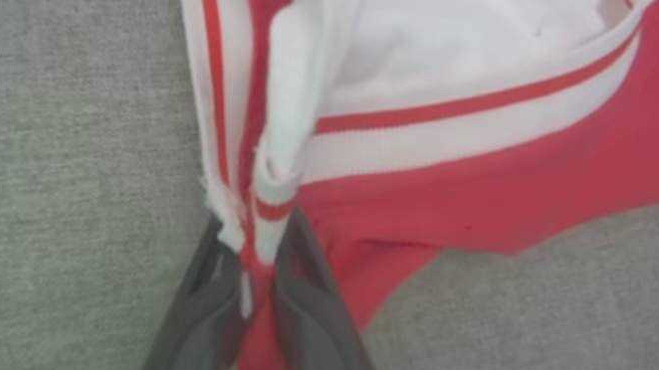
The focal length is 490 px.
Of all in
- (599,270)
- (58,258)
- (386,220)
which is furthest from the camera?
(599,270)

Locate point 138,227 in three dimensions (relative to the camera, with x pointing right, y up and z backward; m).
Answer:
(-0.043, -0.009, -0.106)

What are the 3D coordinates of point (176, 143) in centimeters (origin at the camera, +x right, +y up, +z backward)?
(-3.6, 1.0, -11.3)

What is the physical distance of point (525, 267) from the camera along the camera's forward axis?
5.38 inches

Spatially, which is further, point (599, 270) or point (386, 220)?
point (599, 270)

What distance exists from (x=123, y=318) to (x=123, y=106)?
49mm

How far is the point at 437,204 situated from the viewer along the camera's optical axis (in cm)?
12.7

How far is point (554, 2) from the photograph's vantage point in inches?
5.29

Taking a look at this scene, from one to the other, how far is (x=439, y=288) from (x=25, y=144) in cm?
10.5

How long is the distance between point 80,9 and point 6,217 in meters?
0.05

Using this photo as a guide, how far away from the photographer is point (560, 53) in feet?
0.43

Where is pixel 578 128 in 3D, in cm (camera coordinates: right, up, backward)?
(6.7, 1.6, -13.9)

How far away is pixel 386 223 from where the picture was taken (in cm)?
12.1

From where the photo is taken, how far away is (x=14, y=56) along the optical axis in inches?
4.18

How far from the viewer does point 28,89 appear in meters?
0.10

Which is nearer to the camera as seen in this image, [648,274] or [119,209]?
[119,209]

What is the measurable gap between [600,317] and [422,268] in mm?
55

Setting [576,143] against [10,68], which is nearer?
[10,68]

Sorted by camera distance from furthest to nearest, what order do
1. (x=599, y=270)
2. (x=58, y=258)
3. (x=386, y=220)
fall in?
1. (x=599, y=270)
2. (x=386, y=220)
3. (x=58, y=258)

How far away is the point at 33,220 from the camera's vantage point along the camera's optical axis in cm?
10.0

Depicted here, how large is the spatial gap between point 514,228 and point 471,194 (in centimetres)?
1.6

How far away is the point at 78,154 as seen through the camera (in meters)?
0.10

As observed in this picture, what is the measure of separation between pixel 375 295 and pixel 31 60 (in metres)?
0.10
